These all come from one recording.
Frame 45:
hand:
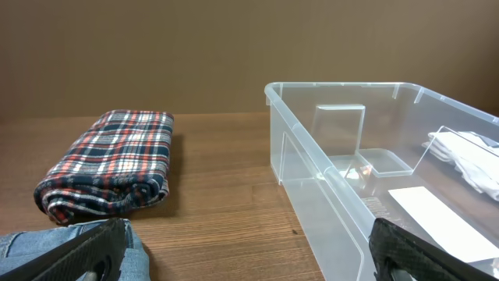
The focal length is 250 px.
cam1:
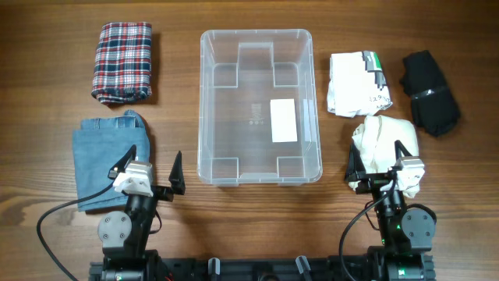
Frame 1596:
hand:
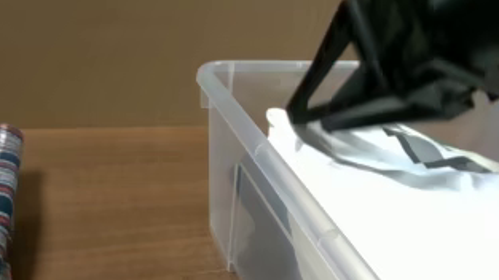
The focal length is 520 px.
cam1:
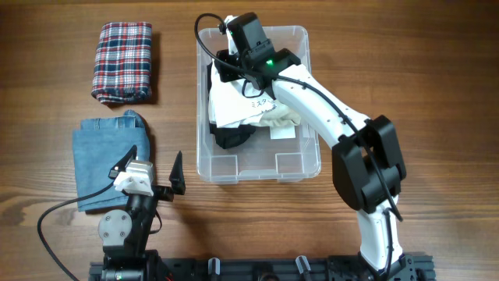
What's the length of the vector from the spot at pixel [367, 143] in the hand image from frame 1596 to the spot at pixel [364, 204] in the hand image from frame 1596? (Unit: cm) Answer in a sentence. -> The real-world distance between the spot at pixel [367, 143] in the hand image from frame 1596 and the spot at pixel [364, 204] in the hand image from frame 1596 is approximately 6.7 centimetres.
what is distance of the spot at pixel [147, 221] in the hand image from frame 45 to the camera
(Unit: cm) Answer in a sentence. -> The distance from the camera to the spot at pixel [147, 221] in the hand image from frame 45 is 31.6 centimetres.
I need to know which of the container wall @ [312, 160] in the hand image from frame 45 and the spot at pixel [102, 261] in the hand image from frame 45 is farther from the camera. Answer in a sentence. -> Depth comparison of the container wall @ [312, 160] in the hand image from frame 45 and the spot at pixel [102, 261] in the hand image from frame 45: the farther is the container wall @ [312, 160] in the hand image from frame 45.
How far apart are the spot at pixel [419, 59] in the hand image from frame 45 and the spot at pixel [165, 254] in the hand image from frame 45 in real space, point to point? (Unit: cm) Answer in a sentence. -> The actual distance between the spot at pixel [419, 59] in the hand image from frame 45 and the spot at pixel [165, 254] in the hand image from frame 45 is close to 72.3 centimetres.
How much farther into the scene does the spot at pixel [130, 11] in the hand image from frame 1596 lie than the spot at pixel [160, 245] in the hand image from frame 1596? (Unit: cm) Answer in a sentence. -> The spot at pixel [130, 11] in the hand image from frame 1596 sits deeper in the scene than the spot at pixel [160, 245] in the hand image from frame 1596, by 15.0 centimetres.
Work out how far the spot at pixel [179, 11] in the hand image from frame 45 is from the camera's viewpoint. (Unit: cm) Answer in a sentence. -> The depth of the spot at pixel [179, 11] in the hand image from frame 45 is 49.7 centimetres.
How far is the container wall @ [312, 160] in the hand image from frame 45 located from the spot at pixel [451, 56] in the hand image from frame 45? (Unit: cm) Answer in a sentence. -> From the container wall @ [312, 160] in the hand image from frame 45 to the spot at pixel [451, 56] in the hand image from frame 45 it is 68.9 centimetres.
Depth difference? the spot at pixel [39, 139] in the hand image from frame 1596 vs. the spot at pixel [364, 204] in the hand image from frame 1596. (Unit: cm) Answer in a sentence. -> Relative to the camera, the spot at pixel [39, 139] in the hand image from frame 1596 is deeper than the spot at pixel [364, 204] in the hand image from frame 1596 by 24.9 centimetres.
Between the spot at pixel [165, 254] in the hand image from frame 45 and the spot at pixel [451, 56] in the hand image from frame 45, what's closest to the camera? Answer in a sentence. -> Checking the spot at pixel [165, 254] in the hand image from frame 45 against the spot at pixel [451, 56] in the hand image from frame 45, the one with less depth is the spot at pixel [165, 254] in the hand image from frame 45.
